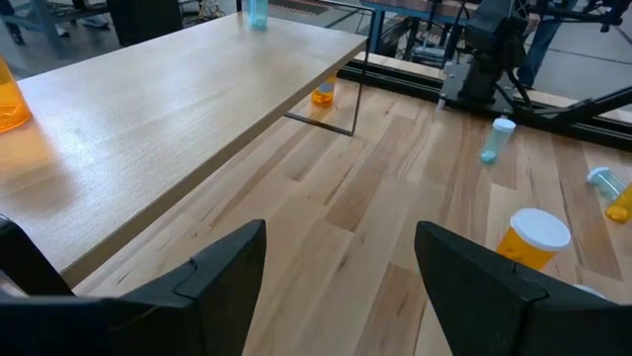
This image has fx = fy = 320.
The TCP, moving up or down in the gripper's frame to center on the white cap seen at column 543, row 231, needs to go 8cm down.
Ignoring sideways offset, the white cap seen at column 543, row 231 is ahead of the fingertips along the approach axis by 15cm.
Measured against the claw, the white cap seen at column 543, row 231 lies right.
